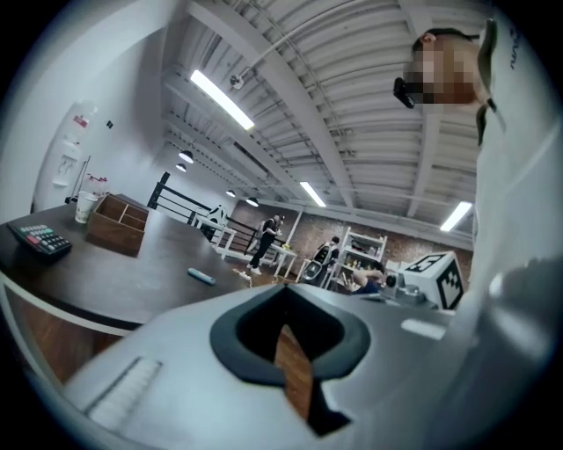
- the surface at (364, 222) vs the knife @ (201, 277) closest: knife @ (201, 277)
- distance from the surface at (364, 222) to the knife @ (201, 277) (feet): 13.8
- range to the surface at (294, 217) (feet): 16.2
- nearer of the surface at (260, 102) and the surface at (364, 243): surface at (260, 102)
